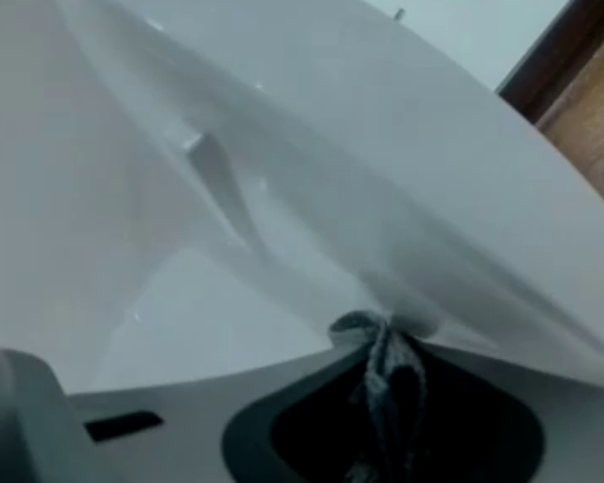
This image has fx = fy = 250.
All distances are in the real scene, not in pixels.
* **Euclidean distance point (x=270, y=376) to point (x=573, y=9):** 23.5 inches
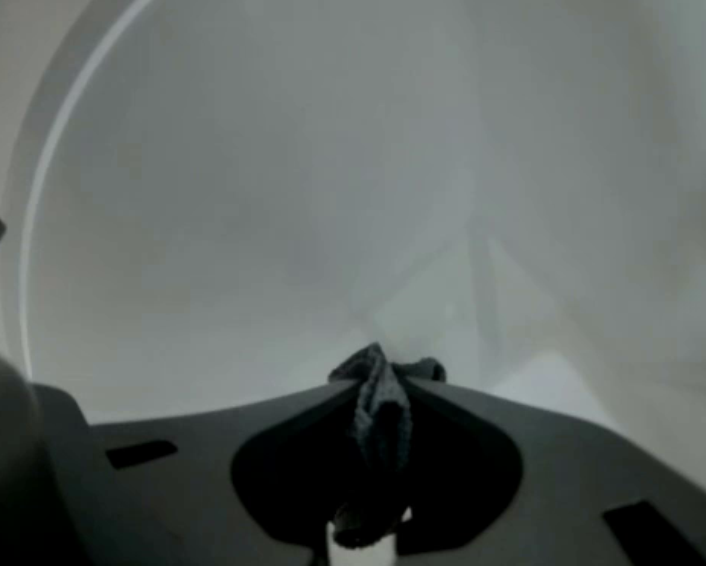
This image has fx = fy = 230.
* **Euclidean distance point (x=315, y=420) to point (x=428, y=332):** 3.4 inches
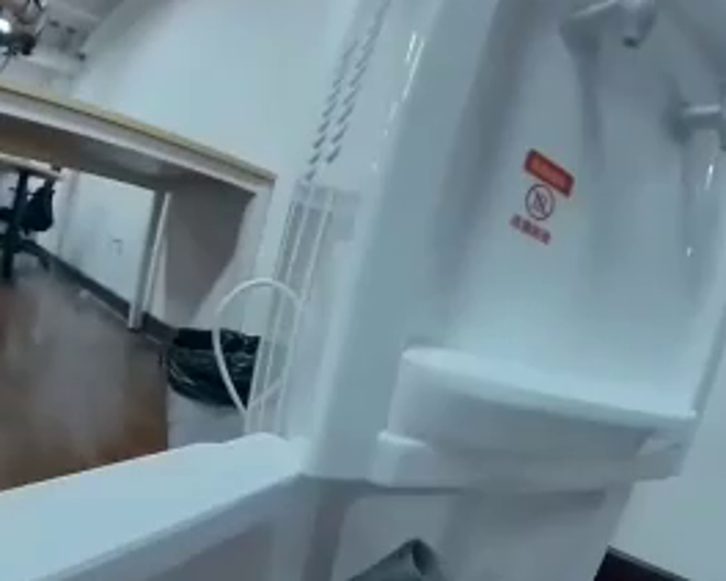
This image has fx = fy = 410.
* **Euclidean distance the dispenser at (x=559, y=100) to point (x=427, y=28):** 3.4 inches
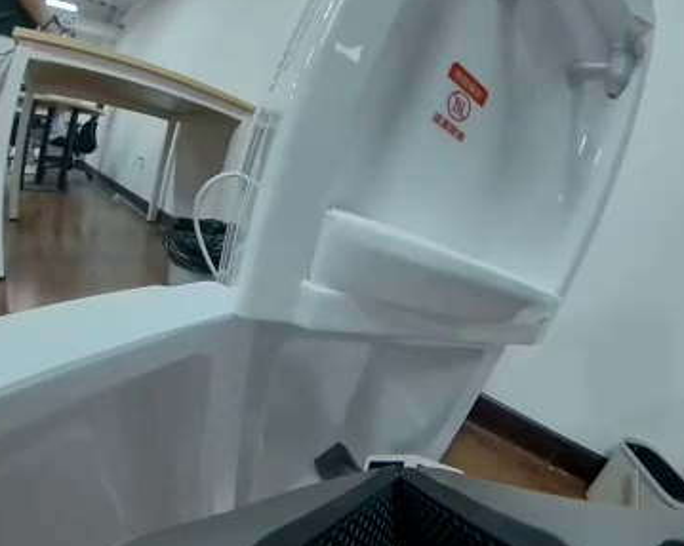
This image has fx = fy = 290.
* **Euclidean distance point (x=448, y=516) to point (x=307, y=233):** 4.7 inches
